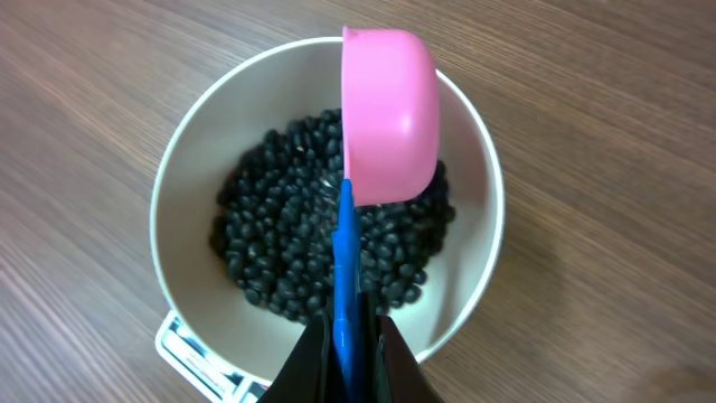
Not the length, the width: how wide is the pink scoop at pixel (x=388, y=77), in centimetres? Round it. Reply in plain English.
To grasp the pink scoop at pixel (x=388, y=77), the gripper must open about 3 cm.

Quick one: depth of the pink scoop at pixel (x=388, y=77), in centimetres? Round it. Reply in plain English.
The pink scoop at pixel (x=388, y=77) sits 13 cm from the camera.

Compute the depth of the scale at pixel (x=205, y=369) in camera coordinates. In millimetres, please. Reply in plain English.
From where the picture was taken, the scale at pixel (x=205, y=369) is about 247 mm away.

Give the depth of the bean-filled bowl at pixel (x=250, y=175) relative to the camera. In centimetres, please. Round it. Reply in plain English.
The bean-filled bowl at pixel (x=250, y=175) sits 22 cm from the camera.

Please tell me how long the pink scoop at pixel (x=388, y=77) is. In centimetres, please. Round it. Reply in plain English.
The real-world length of the pink scoop at pixel (x=388, y=77) comes to approximately 7 cm.

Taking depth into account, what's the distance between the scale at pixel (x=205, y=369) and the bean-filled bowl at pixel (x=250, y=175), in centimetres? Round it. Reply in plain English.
As the crow flies, the scale at pixel (x=205, y=369) to the bean-filled bowl at pixel (x=250, y=175) is 14 cm.

